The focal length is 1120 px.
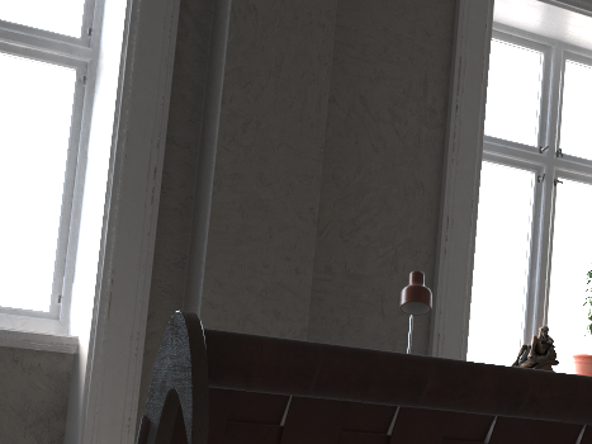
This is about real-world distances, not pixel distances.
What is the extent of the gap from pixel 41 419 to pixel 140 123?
123cm

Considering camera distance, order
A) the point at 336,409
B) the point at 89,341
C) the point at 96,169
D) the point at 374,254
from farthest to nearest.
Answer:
the point at 374,254
the point at 96,169
the point at 89,341
the point at 336,409

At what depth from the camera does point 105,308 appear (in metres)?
4.38

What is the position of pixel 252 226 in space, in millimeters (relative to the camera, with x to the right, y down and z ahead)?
(-170, 20, 4497)

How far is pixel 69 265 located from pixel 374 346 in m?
1.35

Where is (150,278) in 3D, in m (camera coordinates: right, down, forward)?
(-0.57, 0.22, 4.46)

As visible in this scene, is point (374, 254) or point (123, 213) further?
point (374, 254)

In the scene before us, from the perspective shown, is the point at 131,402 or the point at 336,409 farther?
the point at 131,402

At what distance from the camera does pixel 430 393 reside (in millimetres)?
940

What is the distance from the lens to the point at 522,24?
19.1 feet

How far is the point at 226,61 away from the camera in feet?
14.9

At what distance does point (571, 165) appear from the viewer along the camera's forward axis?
5.94 metres

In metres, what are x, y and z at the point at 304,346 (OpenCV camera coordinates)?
(0.01, 0.10, 0.89)

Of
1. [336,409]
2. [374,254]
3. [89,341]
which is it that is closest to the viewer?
[336,409]

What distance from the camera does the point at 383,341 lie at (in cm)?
491

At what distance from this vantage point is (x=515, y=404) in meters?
0.98

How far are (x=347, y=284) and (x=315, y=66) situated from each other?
3.07 ft

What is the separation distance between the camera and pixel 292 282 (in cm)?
454

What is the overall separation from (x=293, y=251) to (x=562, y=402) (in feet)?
11.7

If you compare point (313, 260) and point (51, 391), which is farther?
point (313, 260)

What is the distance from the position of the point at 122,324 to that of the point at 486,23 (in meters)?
2.24

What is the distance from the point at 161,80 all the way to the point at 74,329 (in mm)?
1064

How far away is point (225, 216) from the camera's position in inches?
175
